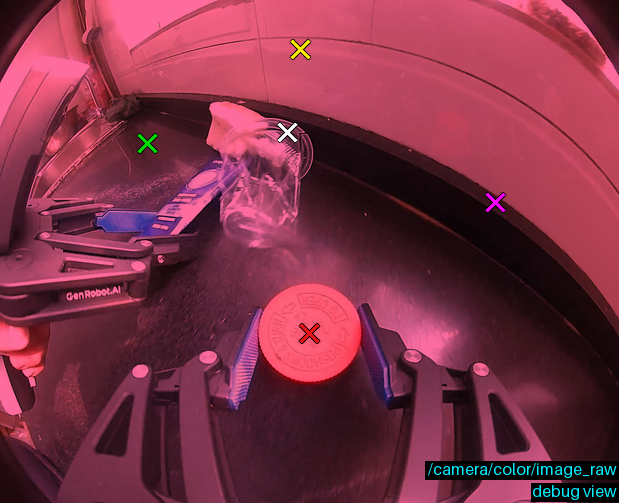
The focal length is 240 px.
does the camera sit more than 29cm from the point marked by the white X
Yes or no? no
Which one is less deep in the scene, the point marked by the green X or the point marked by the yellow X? point marked by the yellow X
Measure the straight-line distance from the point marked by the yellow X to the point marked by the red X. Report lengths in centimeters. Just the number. 20.5
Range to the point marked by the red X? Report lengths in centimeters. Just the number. 10.6
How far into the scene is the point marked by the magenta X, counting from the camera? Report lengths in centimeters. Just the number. 12.9
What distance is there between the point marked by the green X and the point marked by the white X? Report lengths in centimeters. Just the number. 29.0
